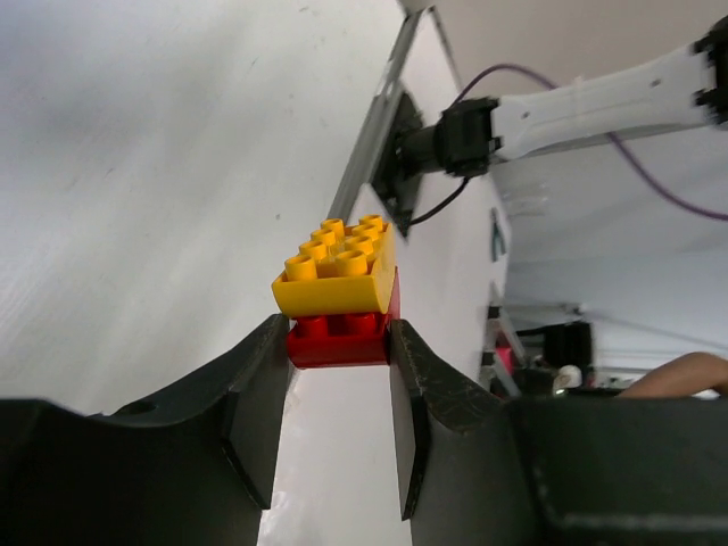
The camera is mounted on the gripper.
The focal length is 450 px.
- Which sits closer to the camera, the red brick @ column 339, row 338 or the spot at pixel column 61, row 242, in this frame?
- That would be the red brick @ column 339, row 338.
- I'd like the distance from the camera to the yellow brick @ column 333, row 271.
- Close to 5.5 inches.
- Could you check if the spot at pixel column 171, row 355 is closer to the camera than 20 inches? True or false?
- true
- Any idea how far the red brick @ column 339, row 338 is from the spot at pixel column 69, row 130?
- 9.2 inches
